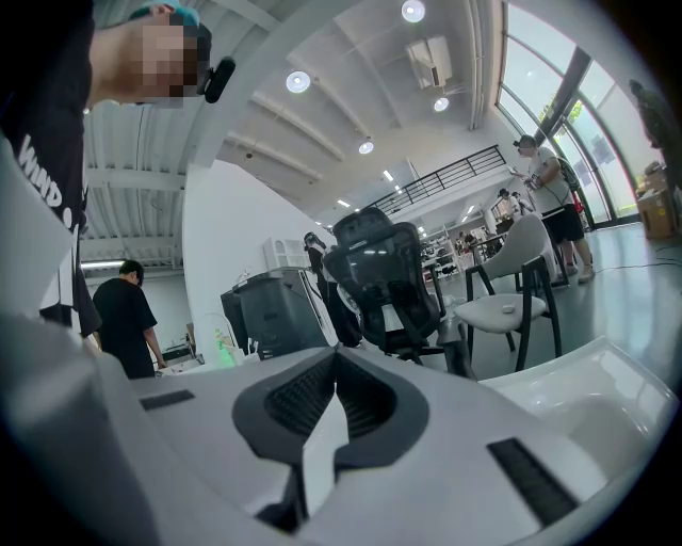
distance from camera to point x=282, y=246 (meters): 2.7
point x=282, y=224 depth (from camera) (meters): 3.1
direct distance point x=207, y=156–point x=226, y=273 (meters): 1.2
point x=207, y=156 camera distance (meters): 1.1
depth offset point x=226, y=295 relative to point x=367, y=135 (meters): -3.6
